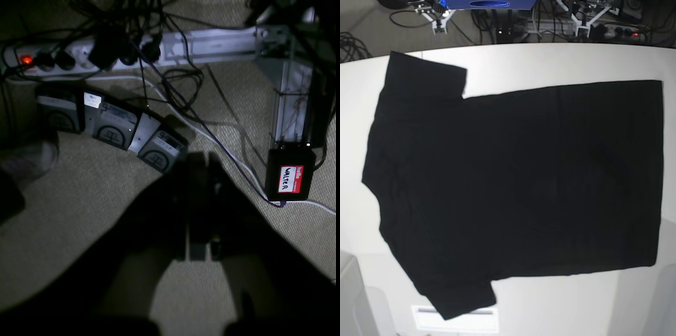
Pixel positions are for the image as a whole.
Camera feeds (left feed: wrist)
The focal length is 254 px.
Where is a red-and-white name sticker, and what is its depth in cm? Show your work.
Position in the image: (291, 179)
Edge pixels: (279, 177), (302, 180)
Size in the image = √((302 - 279)² + (180 - 177)²) = 23 px
Physical size ≈ 5.2 cm
Distance = focal length × physical size / size in the image = 254 × 5.2 / 23 = 57.4 cm
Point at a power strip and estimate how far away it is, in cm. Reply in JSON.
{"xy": [77, 57], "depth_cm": 49.5}
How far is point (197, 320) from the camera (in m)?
1.031
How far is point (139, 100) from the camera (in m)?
0.618
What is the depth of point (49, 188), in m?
0.754
